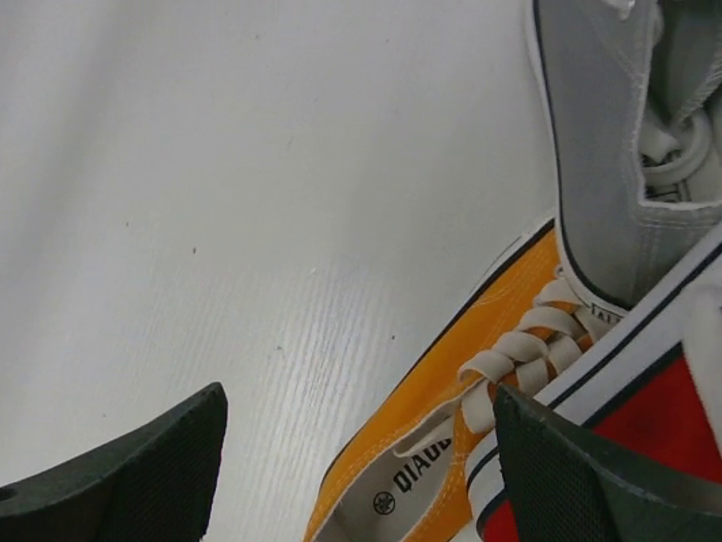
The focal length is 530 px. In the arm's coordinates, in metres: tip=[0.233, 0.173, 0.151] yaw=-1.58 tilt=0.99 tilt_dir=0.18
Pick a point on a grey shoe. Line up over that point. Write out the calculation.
Grey shoe: at (623, 170)
Going straight down, the gripper lands at: (416, 386)
Gap right in the image ≈ 0.080 m
Gap up in the image ≈ 0.073 m
Image right, in the arm's axes = (cos(yaw), sin(yaw)) = (cos(-1.58), sin(-1.58)) = (-0.009, -1.000)
Image up, in the arm's axes = (-sin(yaw), cos(yaw)) = (1.000, -0.009)
Move = gap right × image right + gap up × image up = 0.080 × (-0.009, -1.000) + 0.073 × (1.000, -0.009) = (0.072, -0.081) m
Goal = tip + move = (0.233, 0.173) + (0.072, -0.081) = (0.305, 0.092) m
Distance to move = √(0.072² + (-0.081)²) = 0.108 m
Lined up to begin with (within 0.02 m)? 0.108 ≥ 0.02, so no
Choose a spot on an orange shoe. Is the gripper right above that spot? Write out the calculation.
Orange shoe: at (434, 462)
Going straight down, the gripper lands at: (416, 386)
Gap right in the image ≈ 0.003 m
Gap up in the image ≈ -0.038 m
Image right, in the arm's axes = (cos(yaw), sin(yaw)) = (cos(-1.58), sin(-1.58)) = (-0.009, -1.000)
Image up, in the arm's axes = (-sin(yaw), cos(yaw)) = (1.000, -0.009)
Move = gap right × image right + gap up × image up = 0.003 × (-0.009, -1.000) + (-0.038) × (1.000, -0.009) = (-0.038, -0.003) m
Goal = tip + move = (0.233, 0.173) + (-0.038, -0.003) = (0.195, 0.170) m
Distance to move = √((-0.038)² + (-0.003)²) = 0.038 m
Lined up (within 0.02 m)? 0.038 ≥ 0.02, so no
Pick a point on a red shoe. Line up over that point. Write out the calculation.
Red shoe: at (692, 428)
Going straight down, the gripper lands at: (416, 386)
Gap right in the image ≈ 0.088 m
Gap up in the image ≈ -0.009 m
Image right, in the arm's axes = (cos(yaw), sin(yaw)) = (cos(-1.58), sin(-1.58)) = (-0.009, -1.000)
Image up, in the arm's axes = (-sin(yaw), cos(yaw)) = (1.000, -0.009)
Move = gap right × image right + gap up × image up = 0.088 × (-0.009, -1.000) + (-0.009) × (1.000, -0.009) = (-0.010, -0.088) m
Goal = tip + move = (0.233, 0.173) + (-0.010, -0.088) = (0.223, 0.085) m
Distance to move = √((-0.010)² + (-0.088)²) = 0.089 m
Lined up to begin with (within 0.02 m)? 0.089 ≥ 0.02, so no
